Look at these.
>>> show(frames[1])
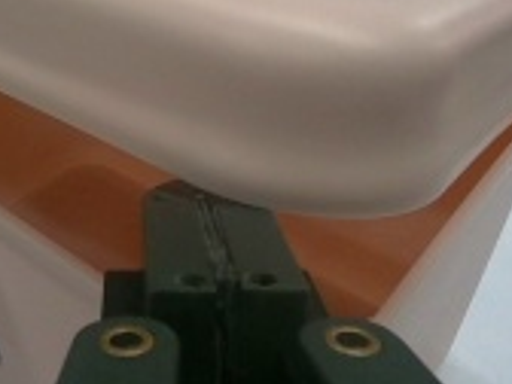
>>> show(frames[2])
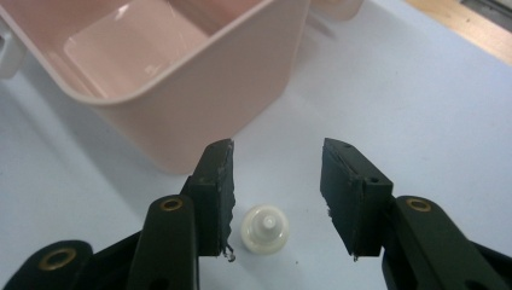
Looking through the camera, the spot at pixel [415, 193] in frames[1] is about 8.2 cm away.
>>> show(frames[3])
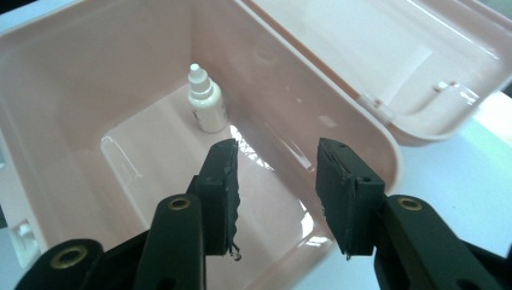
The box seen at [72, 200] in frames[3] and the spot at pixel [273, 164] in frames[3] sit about 16.2 cm from each other.
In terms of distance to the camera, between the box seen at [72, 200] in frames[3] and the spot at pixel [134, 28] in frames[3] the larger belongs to the spot at pixel [134, 28] in frames[3].
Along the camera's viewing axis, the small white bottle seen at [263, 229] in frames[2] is 20.6 cm out.
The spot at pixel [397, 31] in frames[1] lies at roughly 7.5 cm from the camera.
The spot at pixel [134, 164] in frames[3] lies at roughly 25.8 cm from the camera.
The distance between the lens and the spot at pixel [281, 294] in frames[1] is 7.9 cm.
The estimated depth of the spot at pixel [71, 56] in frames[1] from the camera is 8.8 cm.
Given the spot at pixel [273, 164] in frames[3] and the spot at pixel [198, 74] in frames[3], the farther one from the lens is the spot at pixel [273, 164] in frames[3].
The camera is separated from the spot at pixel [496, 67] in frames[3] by 19.5 cm.
